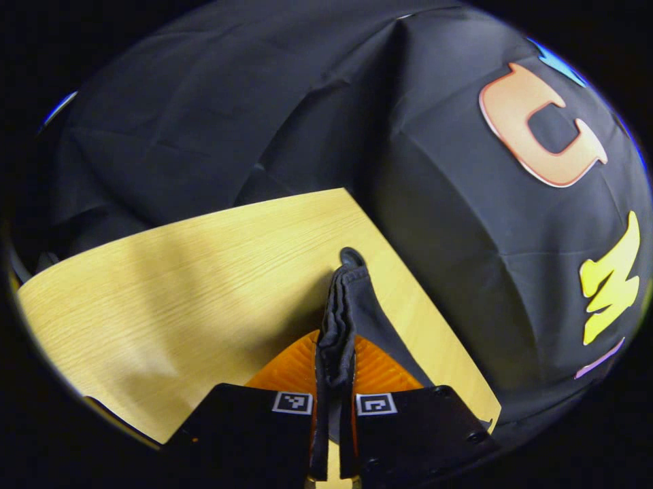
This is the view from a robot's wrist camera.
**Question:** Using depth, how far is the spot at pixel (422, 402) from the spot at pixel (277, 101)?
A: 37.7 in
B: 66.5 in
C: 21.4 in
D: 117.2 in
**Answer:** C

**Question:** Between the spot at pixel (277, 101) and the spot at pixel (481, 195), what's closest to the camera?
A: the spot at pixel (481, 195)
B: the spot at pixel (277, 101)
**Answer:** A

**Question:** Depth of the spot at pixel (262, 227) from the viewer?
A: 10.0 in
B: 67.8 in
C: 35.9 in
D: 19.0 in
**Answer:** A

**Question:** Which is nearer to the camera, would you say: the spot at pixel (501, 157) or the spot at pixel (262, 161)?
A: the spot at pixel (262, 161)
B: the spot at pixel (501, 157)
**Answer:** B

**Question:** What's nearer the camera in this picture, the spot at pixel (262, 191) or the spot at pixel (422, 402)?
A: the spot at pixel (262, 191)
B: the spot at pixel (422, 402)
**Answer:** B

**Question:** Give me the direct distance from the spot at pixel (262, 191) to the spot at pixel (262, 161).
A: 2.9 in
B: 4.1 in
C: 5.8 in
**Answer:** B

